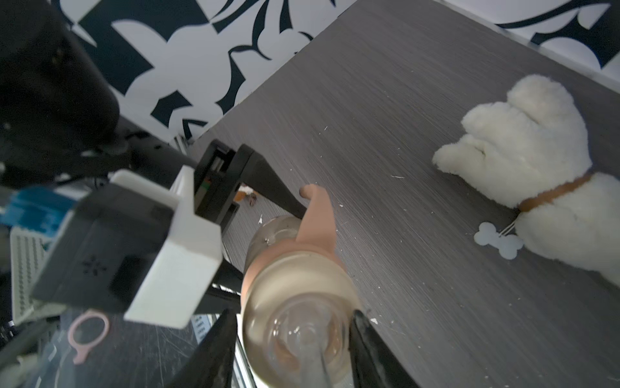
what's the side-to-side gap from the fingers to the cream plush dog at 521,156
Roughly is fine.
28 centimetres right

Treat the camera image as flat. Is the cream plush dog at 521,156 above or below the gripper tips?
above

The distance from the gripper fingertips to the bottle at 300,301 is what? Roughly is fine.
1 centimetre

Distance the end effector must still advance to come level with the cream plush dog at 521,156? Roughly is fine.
20 centimetres

